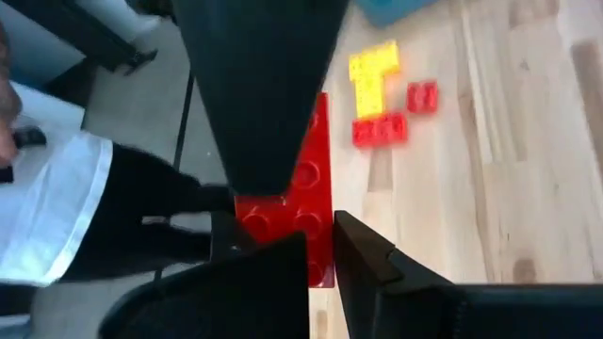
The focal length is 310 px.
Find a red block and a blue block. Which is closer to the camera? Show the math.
Red block: at (382, 131), depth: about 36.4 cm
Blue block: at (383, 17), depth: about 40.7 cm
Comparison: 36.4 < 40.7
Closer: red block
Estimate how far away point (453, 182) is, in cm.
32.6
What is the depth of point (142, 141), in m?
2.418
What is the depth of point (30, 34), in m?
2.993
